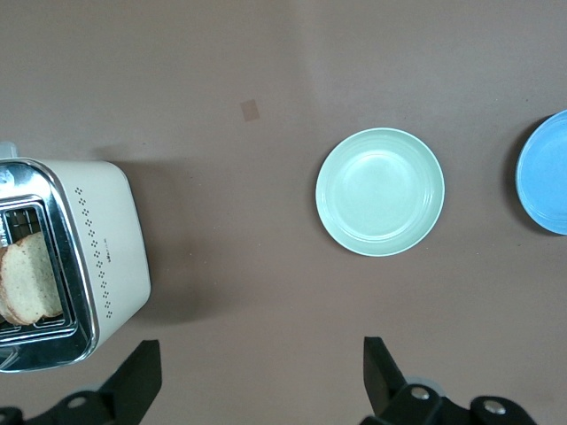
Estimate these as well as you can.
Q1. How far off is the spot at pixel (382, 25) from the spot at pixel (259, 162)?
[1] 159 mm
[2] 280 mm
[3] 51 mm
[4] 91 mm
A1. 2

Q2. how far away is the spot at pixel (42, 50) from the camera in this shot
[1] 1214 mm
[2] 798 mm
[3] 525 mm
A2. 3

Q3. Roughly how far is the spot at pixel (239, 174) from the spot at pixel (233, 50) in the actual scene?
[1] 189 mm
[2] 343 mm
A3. 1

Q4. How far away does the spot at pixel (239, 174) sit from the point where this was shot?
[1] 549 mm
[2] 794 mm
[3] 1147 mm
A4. 1

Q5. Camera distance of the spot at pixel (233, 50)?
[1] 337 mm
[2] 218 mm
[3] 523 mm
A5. 3

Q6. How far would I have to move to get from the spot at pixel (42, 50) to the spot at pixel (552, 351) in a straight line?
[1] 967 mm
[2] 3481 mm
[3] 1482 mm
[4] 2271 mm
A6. 1

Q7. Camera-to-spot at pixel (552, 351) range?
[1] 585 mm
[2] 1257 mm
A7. 1

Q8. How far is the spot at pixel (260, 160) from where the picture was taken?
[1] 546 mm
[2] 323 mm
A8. 1

